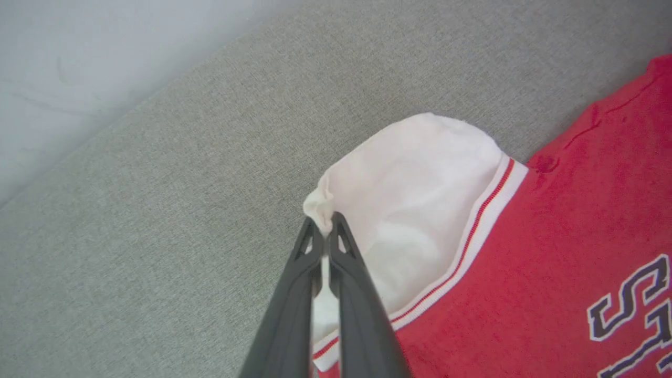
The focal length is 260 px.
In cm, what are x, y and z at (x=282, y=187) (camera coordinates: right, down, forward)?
(-3.6, 0.3, 17.9)

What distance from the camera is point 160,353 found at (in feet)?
0.52

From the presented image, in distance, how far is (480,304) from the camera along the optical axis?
0.485 feet

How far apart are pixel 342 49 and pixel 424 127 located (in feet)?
0.33

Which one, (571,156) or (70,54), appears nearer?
(571,156)

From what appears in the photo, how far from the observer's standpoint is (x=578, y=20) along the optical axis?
192mm

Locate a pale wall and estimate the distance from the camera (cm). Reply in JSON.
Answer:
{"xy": [79, 63], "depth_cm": 22.9}

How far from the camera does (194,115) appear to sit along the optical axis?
0.655 ft

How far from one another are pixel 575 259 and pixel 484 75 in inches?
5.42

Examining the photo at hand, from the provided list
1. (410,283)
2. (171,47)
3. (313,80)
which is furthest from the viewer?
(171,47)

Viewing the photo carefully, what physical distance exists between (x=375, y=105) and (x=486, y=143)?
0.08m

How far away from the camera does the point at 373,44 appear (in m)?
0.20

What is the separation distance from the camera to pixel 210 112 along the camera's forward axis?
199mm

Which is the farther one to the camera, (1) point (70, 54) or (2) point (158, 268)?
(1) point (70, 54)

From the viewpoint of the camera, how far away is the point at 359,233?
151 millimetres

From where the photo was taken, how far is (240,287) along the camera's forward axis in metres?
0.17

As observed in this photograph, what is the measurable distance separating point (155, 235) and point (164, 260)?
19mm

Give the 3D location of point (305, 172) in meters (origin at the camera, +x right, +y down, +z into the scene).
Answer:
(-0.020, -0.007, 0.180)
